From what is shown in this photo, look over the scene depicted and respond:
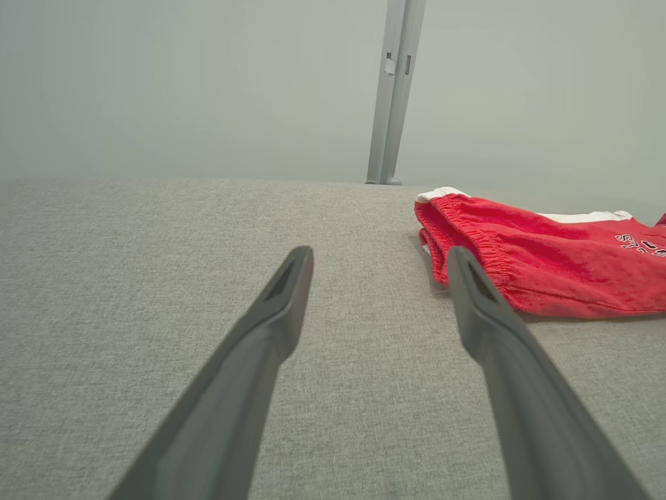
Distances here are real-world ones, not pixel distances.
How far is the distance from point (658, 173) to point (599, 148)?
235mm

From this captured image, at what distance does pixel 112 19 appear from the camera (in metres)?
0.573

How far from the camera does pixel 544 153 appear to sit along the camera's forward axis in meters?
0.769

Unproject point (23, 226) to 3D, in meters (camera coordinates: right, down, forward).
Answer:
(-0.276, -0.022, 0.321)

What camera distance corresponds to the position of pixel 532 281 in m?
0.247

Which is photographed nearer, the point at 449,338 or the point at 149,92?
the point at 449,338

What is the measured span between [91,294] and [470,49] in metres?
0.726

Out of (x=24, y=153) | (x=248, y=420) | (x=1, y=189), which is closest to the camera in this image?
(x=248, y=420)

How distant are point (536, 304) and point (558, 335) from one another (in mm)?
27

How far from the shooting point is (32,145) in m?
0.684

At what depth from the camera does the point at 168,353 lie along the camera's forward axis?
21.7 cm

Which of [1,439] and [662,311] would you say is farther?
[662,311]

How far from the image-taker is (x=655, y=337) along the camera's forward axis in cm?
24.2

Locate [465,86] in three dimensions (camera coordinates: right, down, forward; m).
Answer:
(0.280, -0.345, 0.674)

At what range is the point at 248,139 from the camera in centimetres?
70.5

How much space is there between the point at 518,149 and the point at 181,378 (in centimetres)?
83.1

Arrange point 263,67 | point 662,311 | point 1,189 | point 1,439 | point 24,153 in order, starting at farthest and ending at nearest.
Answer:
point 24,153, point 263,67, point 1,189, point 662,311, point 1,439

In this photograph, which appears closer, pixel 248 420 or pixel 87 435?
pixel 248 420

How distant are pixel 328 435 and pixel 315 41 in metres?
0.641

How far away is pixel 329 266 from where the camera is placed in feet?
0.944

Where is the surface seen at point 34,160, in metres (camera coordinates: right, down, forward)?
(-0.588, -0.178, 0.701)

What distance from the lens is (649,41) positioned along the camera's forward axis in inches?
24.45

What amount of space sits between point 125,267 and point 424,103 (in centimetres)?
63.7
